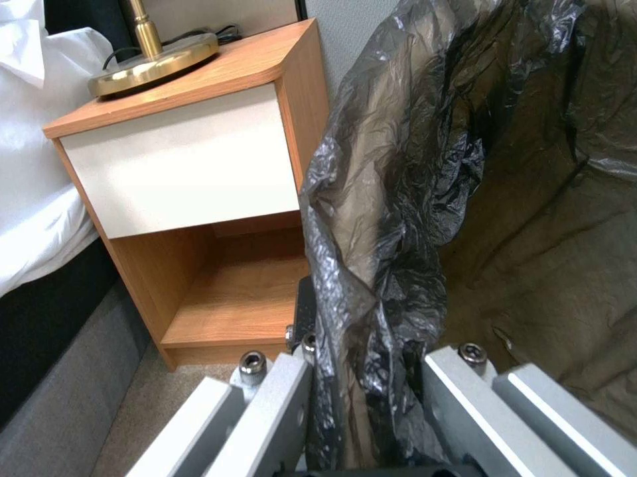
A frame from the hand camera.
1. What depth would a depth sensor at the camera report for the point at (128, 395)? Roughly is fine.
64 cm.
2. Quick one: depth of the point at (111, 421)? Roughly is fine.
60 cm.
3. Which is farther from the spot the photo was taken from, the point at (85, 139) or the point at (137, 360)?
The point at (137, 360).
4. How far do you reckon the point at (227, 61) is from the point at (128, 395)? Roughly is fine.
52 cm.
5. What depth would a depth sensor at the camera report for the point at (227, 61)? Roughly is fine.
48 cm.
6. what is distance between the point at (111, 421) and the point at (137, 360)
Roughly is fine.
10 cm.
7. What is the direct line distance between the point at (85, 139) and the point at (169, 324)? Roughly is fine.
31 cm.
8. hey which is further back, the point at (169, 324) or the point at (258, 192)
The point at (169, 324).
